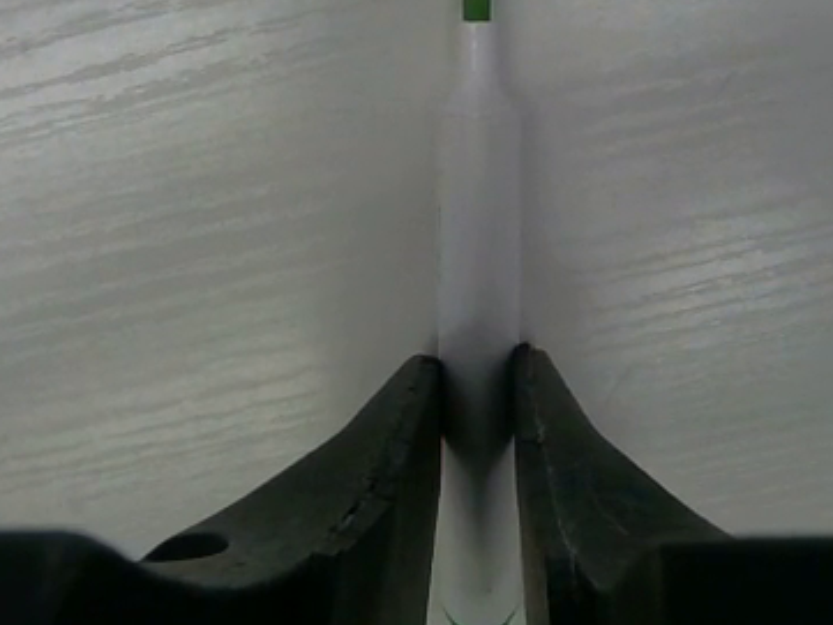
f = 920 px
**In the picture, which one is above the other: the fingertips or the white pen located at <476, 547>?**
the fingertips

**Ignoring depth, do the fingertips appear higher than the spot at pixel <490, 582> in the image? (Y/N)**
Y

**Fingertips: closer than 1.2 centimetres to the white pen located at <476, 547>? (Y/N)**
N

